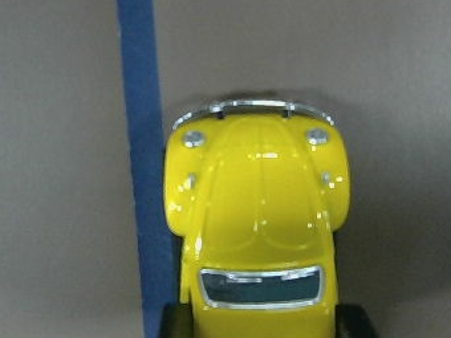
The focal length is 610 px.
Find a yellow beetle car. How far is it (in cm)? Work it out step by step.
Pixel: (256, 175)
Opposite edges: (181, 268), (334, 268)
Size in the image = 334 - 181 = 153 px
True size ≈ 3.8 cm
Depth = focal length × true size / size in the image = 610 × 3.8 / 153 = 15.2 cm
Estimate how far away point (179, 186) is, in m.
0.156
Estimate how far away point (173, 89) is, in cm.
17.2
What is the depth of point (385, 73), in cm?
17.2
